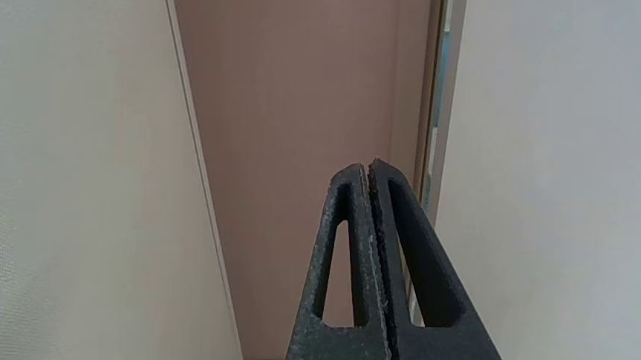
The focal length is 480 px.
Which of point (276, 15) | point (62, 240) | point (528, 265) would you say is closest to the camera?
point (62, 240)

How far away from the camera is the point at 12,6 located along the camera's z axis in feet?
0.75

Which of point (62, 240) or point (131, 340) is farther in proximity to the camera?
point (131, 340)

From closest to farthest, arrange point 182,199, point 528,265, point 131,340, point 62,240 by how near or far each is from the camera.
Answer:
point 62,240, point 131,340, point 182,199, point 528,265

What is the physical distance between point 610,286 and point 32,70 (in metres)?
0.78

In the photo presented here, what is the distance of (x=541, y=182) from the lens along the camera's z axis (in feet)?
1.99

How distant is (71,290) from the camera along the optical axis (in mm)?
271

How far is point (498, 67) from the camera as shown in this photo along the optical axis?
0.53 metres

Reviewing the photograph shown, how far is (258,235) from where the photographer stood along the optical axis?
0.77 m

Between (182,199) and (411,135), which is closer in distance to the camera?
(182,199)

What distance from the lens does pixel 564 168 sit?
1.952 feet

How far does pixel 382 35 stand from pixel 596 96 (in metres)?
0.26

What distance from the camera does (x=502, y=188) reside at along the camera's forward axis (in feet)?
2.00

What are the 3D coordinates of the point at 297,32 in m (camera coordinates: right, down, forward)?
(-0.028, -0.181, 0.597)

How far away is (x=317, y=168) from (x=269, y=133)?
3.40 inches

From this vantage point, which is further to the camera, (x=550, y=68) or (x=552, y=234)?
(x=552, y=234)

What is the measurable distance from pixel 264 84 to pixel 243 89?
1.12 inches

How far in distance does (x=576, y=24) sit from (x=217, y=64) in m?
0.41

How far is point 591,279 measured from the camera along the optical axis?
2.303 ft

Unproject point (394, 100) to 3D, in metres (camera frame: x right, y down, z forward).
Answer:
(0.099, -0.106, 0.644)

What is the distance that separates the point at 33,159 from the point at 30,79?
0.132 feet

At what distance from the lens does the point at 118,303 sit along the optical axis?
0.33 m

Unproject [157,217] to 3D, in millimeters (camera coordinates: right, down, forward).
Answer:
(-142, 33, 419)
